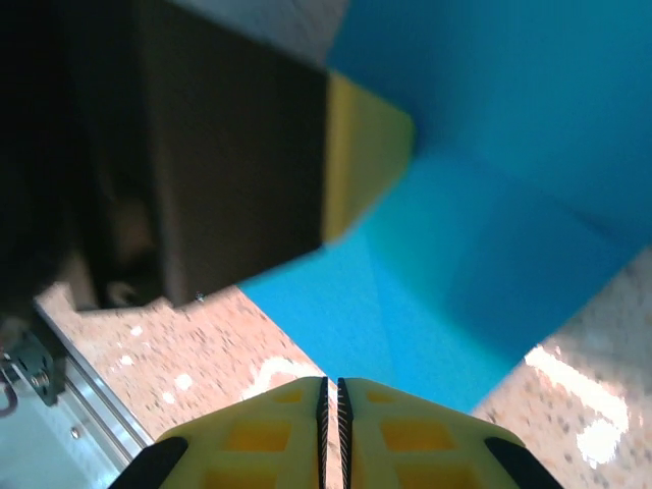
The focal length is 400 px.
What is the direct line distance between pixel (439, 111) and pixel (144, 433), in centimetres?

26.1 centimetres.

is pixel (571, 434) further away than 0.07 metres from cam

Yes.

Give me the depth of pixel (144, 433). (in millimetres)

254 millimetres.

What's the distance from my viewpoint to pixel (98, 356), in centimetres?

26.3 centimetres.

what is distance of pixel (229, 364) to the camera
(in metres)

0.184 metres.

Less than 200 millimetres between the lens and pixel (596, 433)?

Yes.

